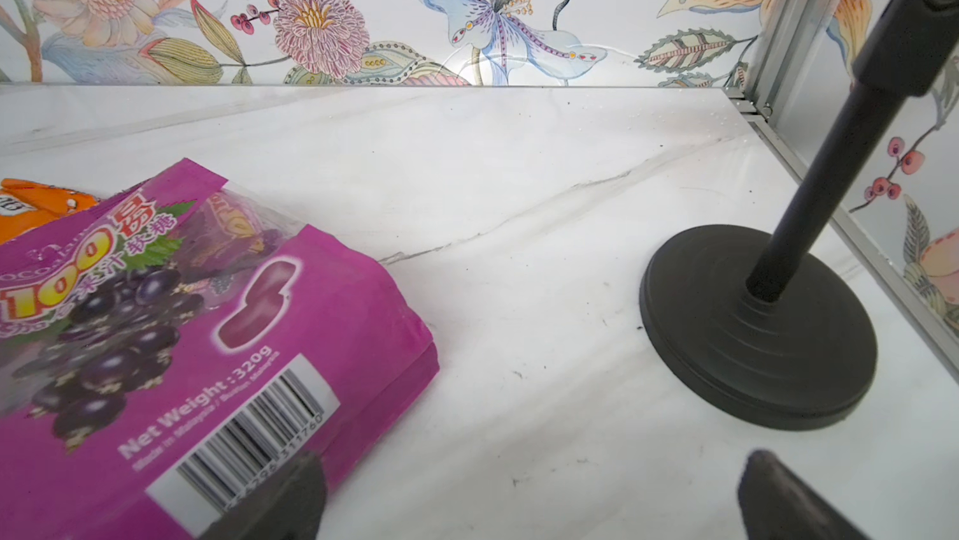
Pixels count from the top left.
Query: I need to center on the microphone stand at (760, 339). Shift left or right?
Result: Right
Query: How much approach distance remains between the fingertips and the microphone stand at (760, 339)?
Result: 0.110m
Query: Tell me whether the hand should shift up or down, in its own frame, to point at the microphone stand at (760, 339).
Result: Down
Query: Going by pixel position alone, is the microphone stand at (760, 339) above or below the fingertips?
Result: Above
